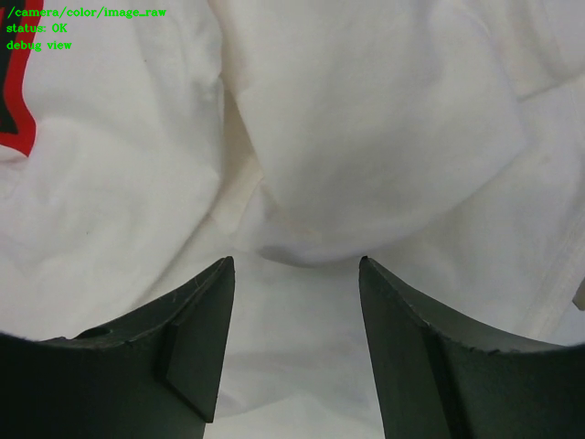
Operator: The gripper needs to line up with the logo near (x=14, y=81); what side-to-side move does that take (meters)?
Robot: left by 0.157
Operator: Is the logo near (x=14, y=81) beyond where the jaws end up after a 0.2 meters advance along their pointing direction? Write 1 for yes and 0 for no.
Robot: 0
